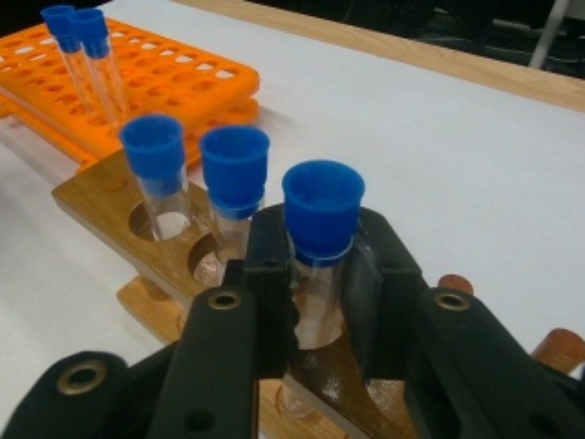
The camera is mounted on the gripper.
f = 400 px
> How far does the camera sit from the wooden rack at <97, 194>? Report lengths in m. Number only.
0.140
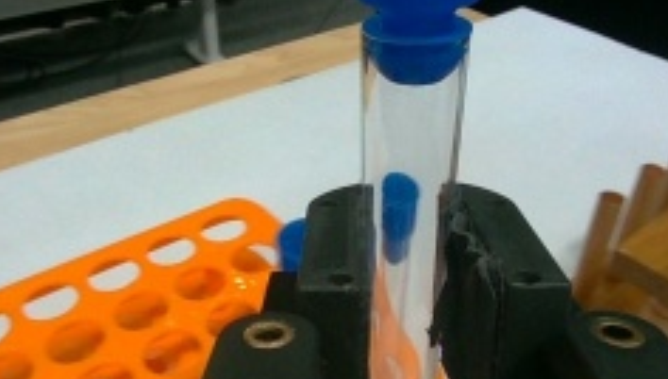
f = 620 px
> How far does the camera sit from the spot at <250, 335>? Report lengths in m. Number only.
0.072
